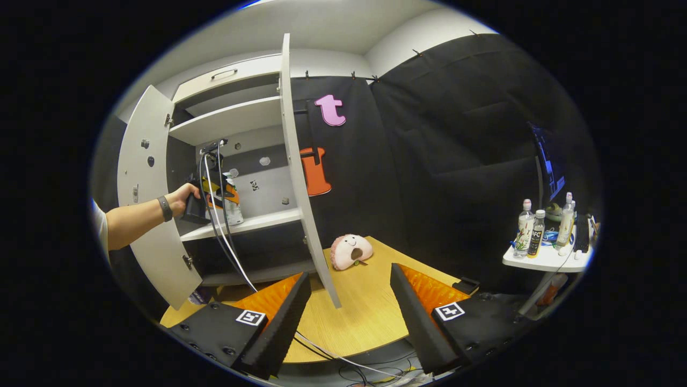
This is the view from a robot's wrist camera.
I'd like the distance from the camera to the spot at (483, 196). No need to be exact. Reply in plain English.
Looking through the camera, the spot at (483, 196) is about 615 millimeters away.

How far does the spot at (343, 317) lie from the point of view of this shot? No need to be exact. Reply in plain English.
The image puts the spot at (343, 317) at a depth of 407 millimeters.

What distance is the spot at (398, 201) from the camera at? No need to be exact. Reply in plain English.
As far as I can tell, the spot at (398, 201) is 1100 millimeters from the camera.

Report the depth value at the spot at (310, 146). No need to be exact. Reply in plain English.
Relative to the camera, the spot at (310, 146) sits at a depth of 954 millimeters.

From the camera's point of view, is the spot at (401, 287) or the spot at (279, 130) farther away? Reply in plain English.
Between the spot at (279, 130) and the spot at (401, 287), the greater distance from the camera belongs to the spot at (279, 130).

